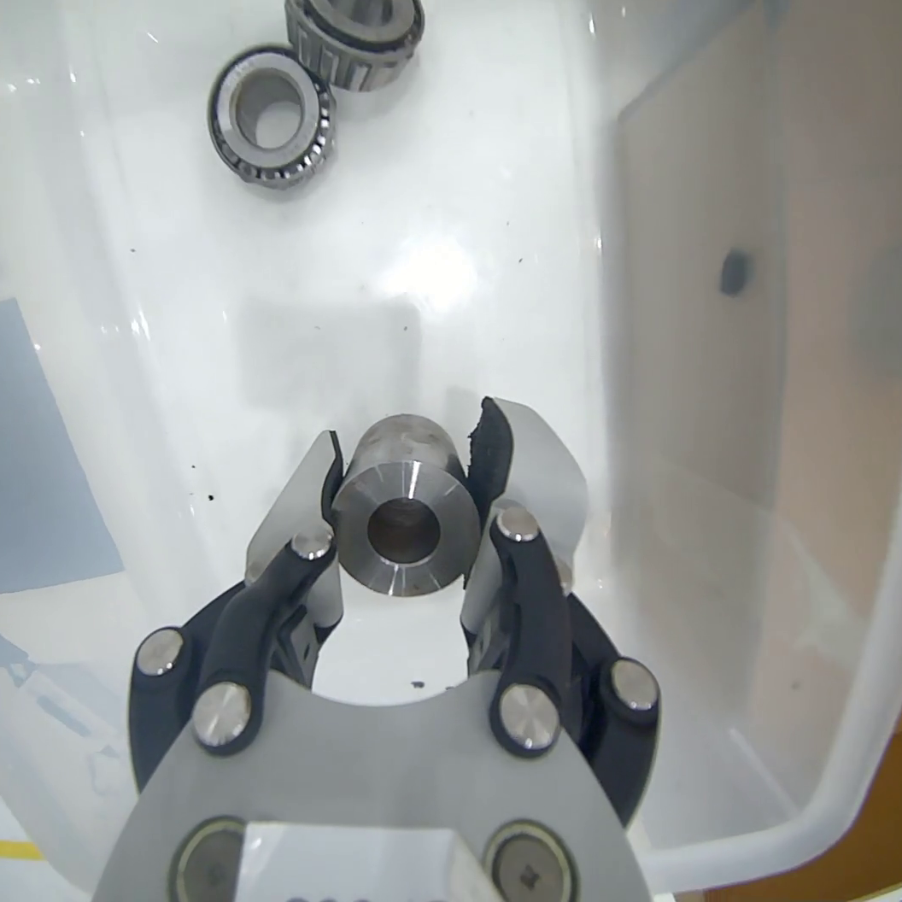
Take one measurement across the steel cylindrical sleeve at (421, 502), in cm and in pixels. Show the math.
Real size: about 3.5 cm
Opposite edges: (333, 515), (471, 496)
Size in the image = sqrt((471 - 333)^2 + (515 - 496)^2) = 139 px
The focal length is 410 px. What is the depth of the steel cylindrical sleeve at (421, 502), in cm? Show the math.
Distance from the camera = focal length * real size / size in the image = 410 * 3.5 / 139 = 10.3 cm
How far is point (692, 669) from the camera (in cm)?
12.9
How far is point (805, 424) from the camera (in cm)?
7.5
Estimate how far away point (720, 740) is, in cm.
11.6
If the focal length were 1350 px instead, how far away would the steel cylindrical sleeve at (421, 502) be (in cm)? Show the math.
Distance from the camera = focal length * real size / size in the image = 1350 * 3.5 / 139 = 34.0 cm
